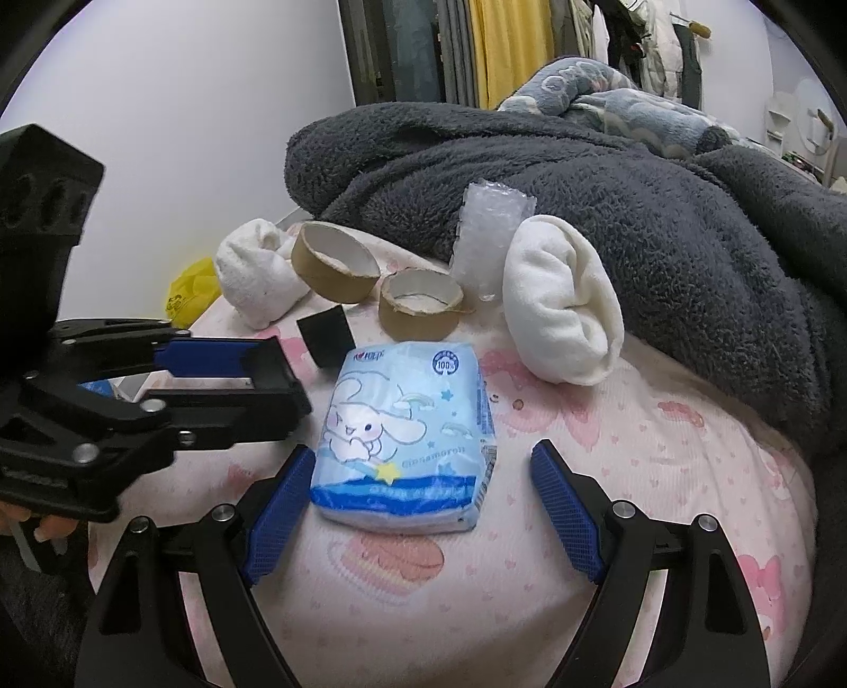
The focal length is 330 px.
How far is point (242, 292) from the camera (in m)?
0.159
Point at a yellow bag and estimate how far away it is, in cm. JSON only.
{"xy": [194, 291], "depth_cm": 91.5}
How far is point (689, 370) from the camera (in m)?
0.134
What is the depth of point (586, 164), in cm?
16.6
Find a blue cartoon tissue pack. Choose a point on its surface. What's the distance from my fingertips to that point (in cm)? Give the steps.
Where the fingertips would meet: at (425, 446), depth: about 12.9 cm
Blue cartoon tissue pack: at (407, 439), depth: about 10.9 cm
Forward = object depth - fingertip depth = 10.9 - 12.9 = -2.0 cm
Right of the fingertips: about -0.6 cm
Down from the fingertips: about -0.8 cm
Distance = sqrt(forward^2 + right^2 + down^2) = sqrt((-2.0)^2 + (-0.6)^2 + (-0.8)^2) = 2.2 cm
